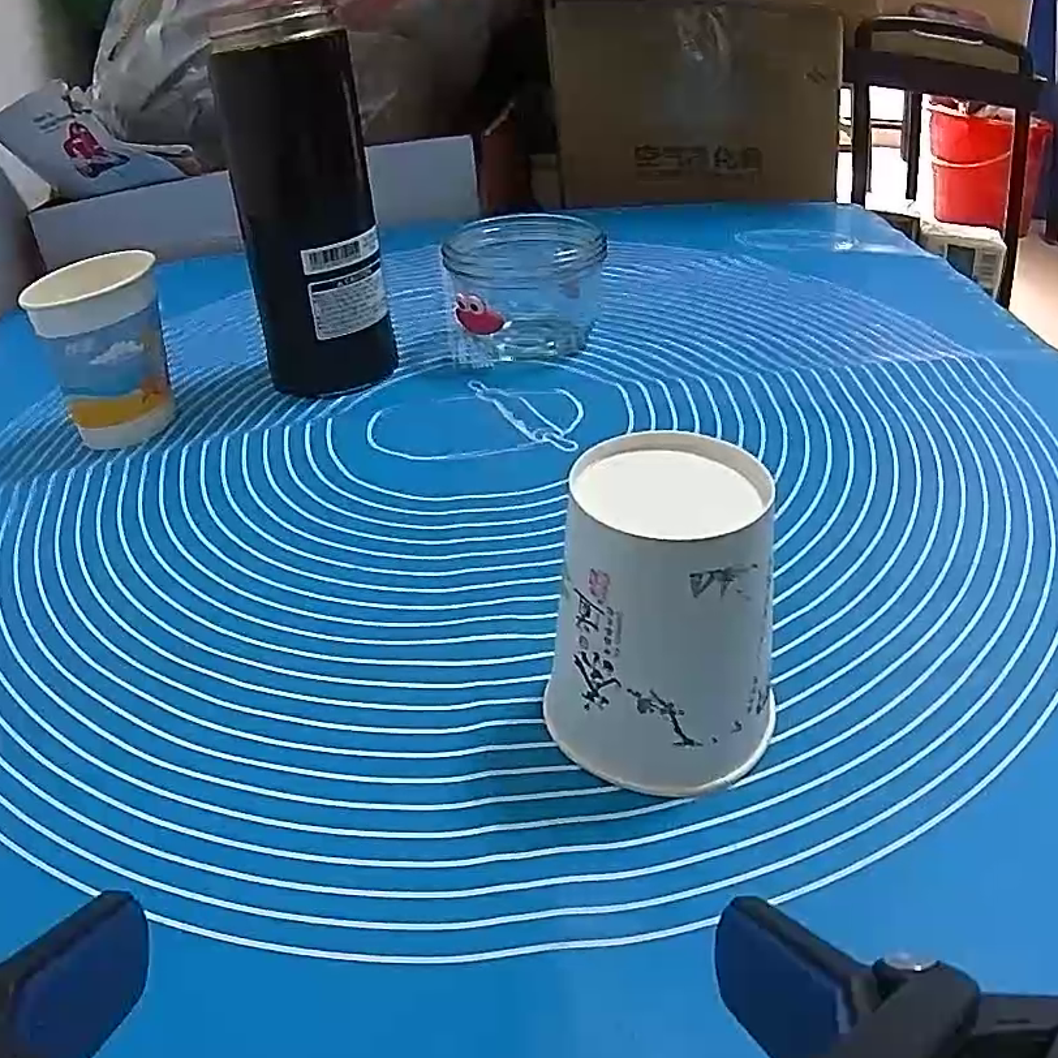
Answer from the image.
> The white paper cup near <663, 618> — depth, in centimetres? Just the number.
22.8
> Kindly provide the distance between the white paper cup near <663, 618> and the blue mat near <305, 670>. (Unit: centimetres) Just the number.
13.1
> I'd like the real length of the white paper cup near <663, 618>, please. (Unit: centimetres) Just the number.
9.8
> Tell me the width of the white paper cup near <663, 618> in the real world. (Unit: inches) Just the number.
2.2
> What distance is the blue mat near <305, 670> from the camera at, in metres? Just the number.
0.316
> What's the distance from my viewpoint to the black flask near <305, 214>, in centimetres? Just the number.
40.9
